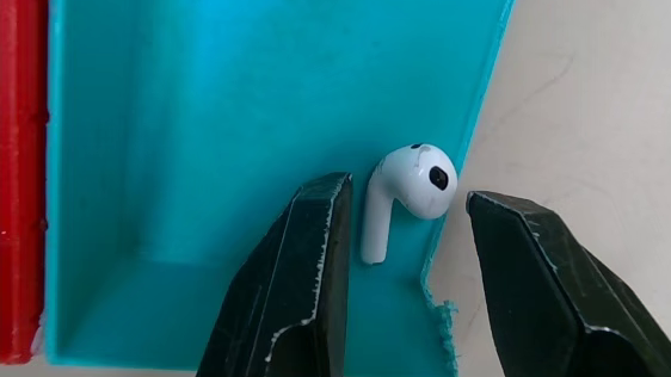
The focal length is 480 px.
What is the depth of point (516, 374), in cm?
8.3
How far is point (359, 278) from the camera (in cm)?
10.7
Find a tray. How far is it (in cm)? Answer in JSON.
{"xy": [215, 68], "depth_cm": 9.0}
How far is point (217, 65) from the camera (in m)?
0.090
